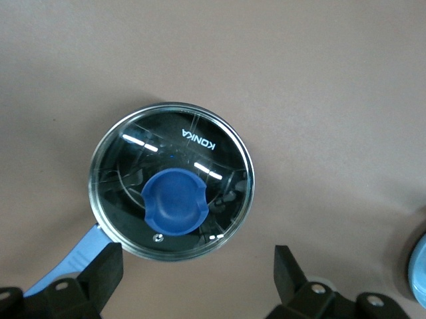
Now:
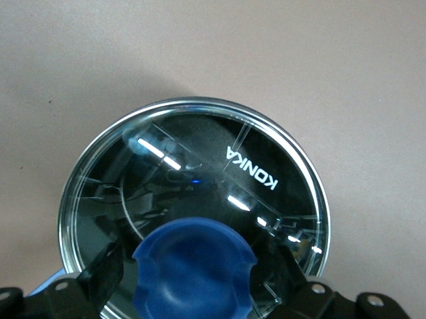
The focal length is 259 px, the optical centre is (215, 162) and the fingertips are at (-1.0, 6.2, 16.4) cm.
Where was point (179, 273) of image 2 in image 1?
[167, 203]
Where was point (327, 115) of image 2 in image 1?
[251, 96]
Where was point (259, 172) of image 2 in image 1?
[203, 140]
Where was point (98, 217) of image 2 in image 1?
[105, 193]
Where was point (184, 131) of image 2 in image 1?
[155, 124]
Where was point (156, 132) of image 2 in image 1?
[137, 128]
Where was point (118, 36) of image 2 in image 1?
[95, 65]
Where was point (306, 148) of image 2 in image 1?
[241, 122]
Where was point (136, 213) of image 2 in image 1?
[134, 184]
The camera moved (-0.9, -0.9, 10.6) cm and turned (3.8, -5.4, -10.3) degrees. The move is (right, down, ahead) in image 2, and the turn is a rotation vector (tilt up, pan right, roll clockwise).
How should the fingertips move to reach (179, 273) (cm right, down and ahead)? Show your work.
Same point in image 1: (167, 203)
Lens distortion: small
With the camera's turn undone = (167, 203) rotated by (-3.8, 5.4, 10.3) degrees = (183, 213)
Parallax in y = 213 - 273 = -60 px
Pixels from centre = 213 - 162 = 51 px
Depth = (focal length * move down - pixels from centre * move ahead) / parallax = (259 * (-0.9) - 51 * 10.6) / (-60) = (-233.1 - 540.6) / (-60) = -773.7 / (-60) = 12.9 cm
Right of the camera = (x - centre x) * depth / focal length = (179 - 215) * 12.9 / 259 = -1.8 cm
Down from the camera = (y - centre y) * depth / focal length = (273 - 162) * 12.9 / 259 = 5.5 cm
Offset = (right, down, depth) - fingertips = (-1.8, 5.5, 12.9) - (-1.0, 6.2, 16.4) = (-0.8, -0.7, -3.5) cm
Would the fingertips close on that exact spot? maybe
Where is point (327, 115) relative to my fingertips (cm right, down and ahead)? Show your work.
Same point in image 1: (251, 96)
Lens distortion: small
With the camera's turn undone = (251, 96) rotated by (-3.8, 5.4, 10.3) degrees = (285, 123)
Parallax in x = 285 - 327 = -42 px
Pixels from centre = 285 - 215 = 70 px
Depth = (focal length * move right - pixels from centre * move ahead) / parallax = (259 * (-0.9) - 70 * 10.6) / (-42) = (-233.1 - 742) / (-42) = -975.1 / (-42) = 23.2 cm
Right of the camera: about 10.2 cm
Down from the camera: about -4.3 cm
Offset = (right, down, depth) - fingertips = (10.2, -4.3, 23.2) - (-1.0, 6.2, 16.4) = (11.2, -10.5, 6.8) cm
Would the fingertips close on that exact spot? no
